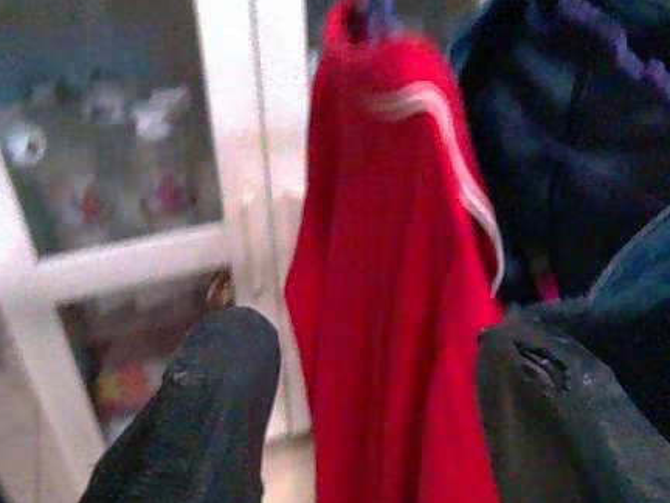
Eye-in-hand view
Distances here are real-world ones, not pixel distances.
- the point at (272, 55) to the point at (481, 297) dist: 54.6 centimeters
- camera range to the point at (250, 154): 79.2 centimeters
- distance to the point at (176, 218) minus distance to the point at (481, 297): 58.1 centimeters
- the point at (72, 208) depth (from camera): 79.7 centimeters
- estimated depth of the point at (272, 55): 73.4 centimeters
- the point at (152, 135)/the point at (227, 423) closer to camera: the point at (227, 423)
